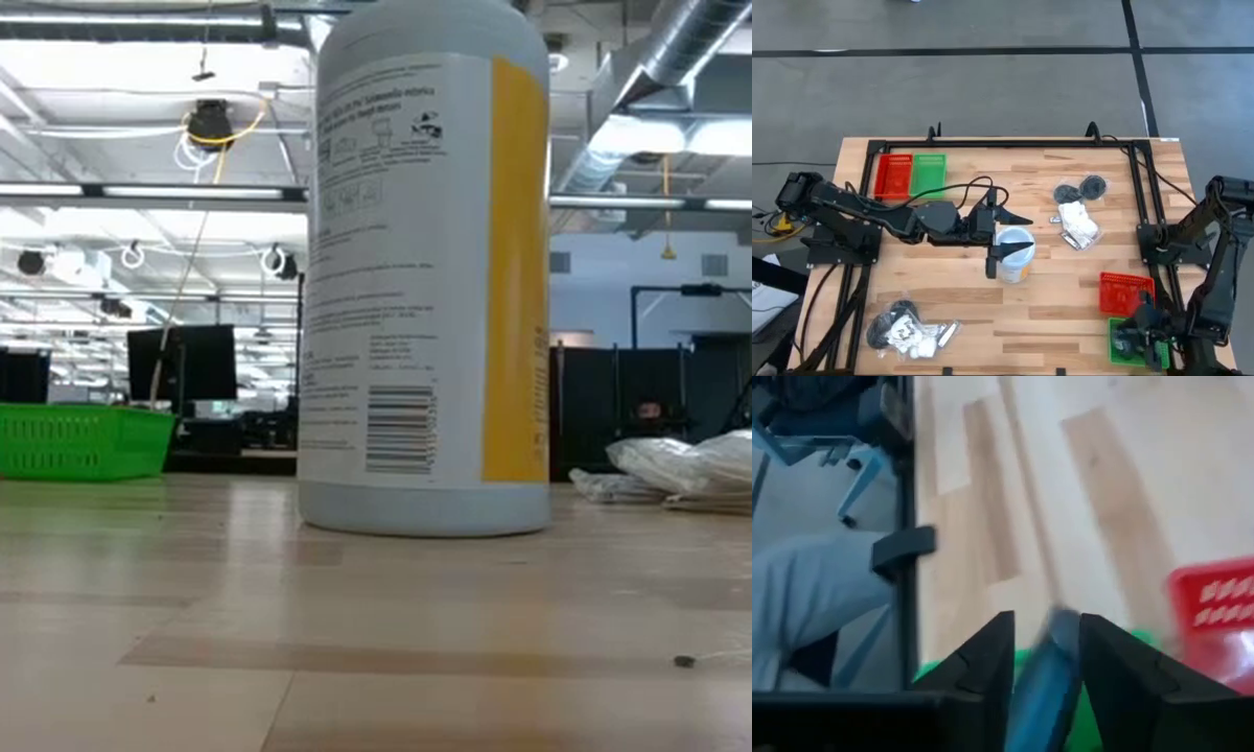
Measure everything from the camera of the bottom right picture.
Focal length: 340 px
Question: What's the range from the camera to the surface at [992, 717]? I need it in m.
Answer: ~0.065 meters.

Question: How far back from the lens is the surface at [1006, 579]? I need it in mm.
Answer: ~243 millimeters.

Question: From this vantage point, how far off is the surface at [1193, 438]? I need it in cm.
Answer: ~24.4 centimeters.

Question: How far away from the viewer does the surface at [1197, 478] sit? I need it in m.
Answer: ~0.229 meters.

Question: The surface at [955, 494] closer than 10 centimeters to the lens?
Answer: No.

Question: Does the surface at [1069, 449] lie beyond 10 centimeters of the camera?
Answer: Yes.

